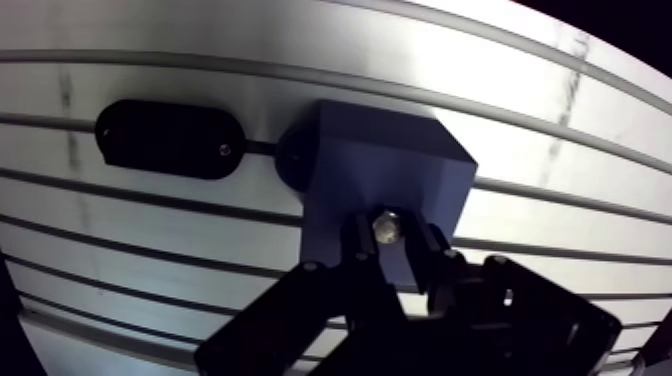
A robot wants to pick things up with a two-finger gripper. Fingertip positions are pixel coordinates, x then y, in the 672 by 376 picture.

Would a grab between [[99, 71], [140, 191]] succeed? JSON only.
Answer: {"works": true}

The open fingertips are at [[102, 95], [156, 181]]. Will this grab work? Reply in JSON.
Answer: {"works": true}

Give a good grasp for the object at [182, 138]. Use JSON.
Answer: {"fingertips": [[161, 193], [171, 69]]}

